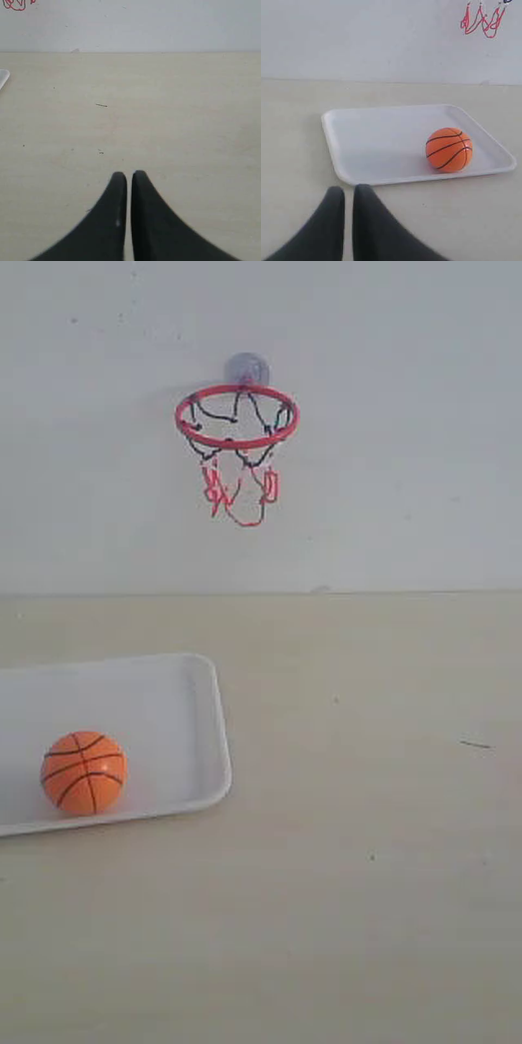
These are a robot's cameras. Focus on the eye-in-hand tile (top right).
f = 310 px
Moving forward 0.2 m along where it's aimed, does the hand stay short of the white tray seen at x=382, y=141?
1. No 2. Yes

2

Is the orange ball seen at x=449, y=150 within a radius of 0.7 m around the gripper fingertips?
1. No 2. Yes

2

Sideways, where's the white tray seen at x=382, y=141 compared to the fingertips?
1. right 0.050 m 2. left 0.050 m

1

